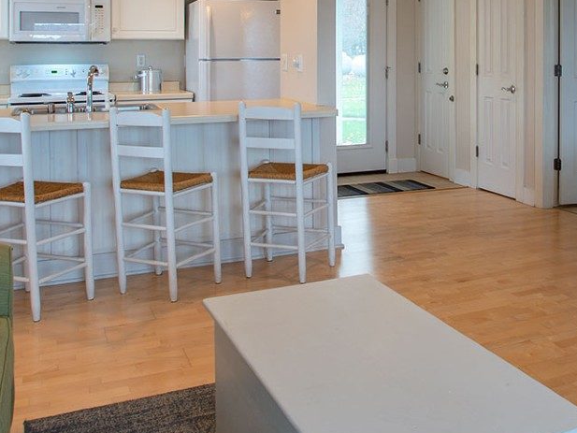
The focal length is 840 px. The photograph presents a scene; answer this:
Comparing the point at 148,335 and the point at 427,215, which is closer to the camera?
the point at 148,335

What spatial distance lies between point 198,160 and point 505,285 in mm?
1866

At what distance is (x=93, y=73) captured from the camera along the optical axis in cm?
686

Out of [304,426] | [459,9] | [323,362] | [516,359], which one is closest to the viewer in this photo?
[304,426]

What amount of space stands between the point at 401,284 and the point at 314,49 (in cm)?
173

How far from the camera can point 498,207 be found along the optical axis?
6.30 m

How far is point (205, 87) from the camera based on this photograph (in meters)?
6.90

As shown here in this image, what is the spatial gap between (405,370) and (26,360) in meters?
2.11

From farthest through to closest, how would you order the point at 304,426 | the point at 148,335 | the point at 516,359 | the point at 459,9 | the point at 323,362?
1. the point at 459,9
2. the point at 148,335
3. the point at 516,359
4. the point at 323,362
5. the point at 304,426

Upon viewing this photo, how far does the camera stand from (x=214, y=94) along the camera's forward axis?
22.7ft

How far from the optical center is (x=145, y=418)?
2.87 metres

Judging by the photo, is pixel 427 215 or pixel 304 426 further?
pixel 427 215

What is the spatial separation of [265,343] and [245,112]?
264 centimetres

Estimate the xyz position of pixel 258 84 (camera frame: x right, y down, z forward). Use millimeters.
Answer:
(-219, -1099, 7024)

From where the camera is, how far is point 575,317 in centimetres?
362

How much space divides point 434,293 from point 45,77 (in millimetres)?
4306

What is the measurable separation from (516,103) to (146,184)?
3256mm

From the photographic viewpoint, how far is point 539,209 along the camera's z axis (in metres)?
6.17

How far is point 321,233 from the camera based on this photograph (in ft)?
16.6

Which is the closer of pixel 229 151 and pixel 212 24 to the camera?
pixel 229 151

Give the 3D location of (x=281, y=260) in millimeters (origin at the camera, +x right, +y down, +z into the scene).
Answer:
(-14, 249, 4988)

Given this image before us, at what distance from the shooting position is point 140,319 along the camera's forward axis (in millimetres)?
3969

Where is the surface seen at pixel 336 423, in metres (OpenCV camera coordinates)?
(0.10, 0.38, 1.59)
